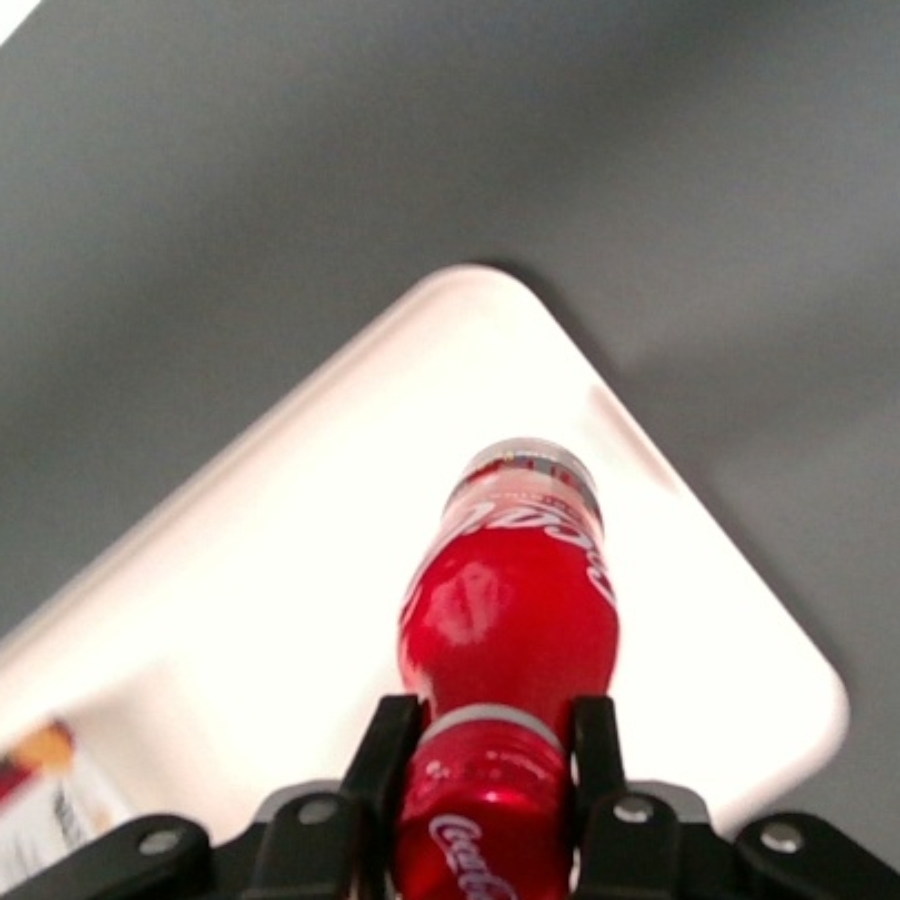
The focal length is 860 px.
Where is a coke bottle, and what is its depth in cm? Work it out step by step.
Location: (501, 672)
Endpoints: (415, 693), (604, 695)
Size in pixels = √((604 - 415)² + (695 - 693)²) = 189 px
Actual size ≈ 3.5 cm
Distance = focal length · actual size / size in pixels = 860 · 3.5 / 189 = 15.9 cm
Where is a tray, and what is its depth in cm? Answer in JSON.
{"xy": [263, 581], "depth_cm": 37.8}
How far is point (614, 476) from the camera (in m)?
0.358
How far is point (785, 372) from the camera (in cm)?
34.7
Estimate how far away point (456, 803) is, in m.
0.115
